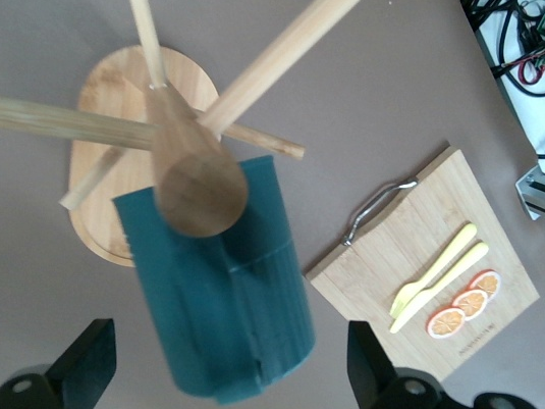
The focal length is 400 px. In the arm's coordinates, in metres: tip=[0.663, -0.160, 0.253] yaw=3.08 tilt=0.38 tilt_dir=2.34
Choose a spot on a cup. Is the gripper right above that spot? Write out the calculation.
Cup: pixel (217, 301)
Spot straight below the gripper: (231, 343)
Offset right in the picture ≈ -0.007 m
Offset up in the picture ≈ 0.030 m
Picture right, in the arm's axes = (cos(yaw), sin(yaw)) = (cos(3.08), sin(3.08)) = (-0.998, 0.062)
Picture up, in the arm's axes = (-sin(yaw), cos(yaw)) = (-0.062, -0.998)
Move = offset right · picture right + offset up · picture up = -0.007 · (-0.998, 0.062) + 0.030 · (-0.062, -0.998) = (0.005, -0.030) m
New position = tip + move = (0.663, -0.160) + (0.005, -0.030) = (0.668, -0.190) m
Distance to move = √(0.005² + (-0.030)²) = 0.030 m
Lined up (within 0.02 m)? 0.030 ≥ 0.02, so no
